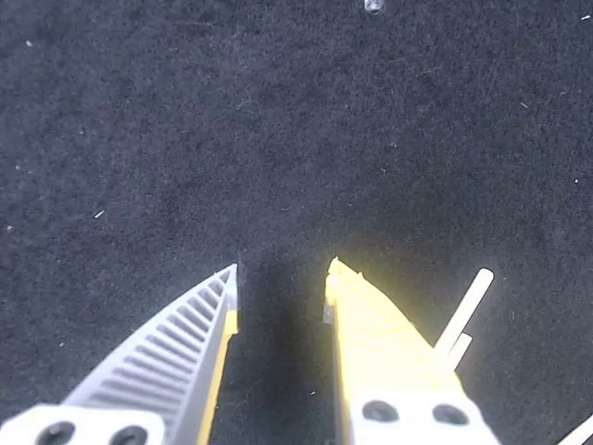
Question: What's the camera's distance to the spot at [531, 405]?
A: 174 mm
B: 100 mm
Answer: A

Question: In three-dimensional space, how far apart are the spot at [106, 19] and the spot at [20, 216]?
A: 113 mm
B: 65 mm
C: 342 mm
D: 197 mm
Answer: B

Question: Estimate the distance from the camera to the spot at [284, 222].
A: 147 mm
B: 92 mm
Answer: A

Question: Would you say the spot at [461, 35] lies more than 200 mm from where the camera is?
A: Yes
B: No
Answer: B

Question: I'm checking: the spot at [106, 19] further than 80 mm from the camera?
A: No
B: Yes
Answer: B

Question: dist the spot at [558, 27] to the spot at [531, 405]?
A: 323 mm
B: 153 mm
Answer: B

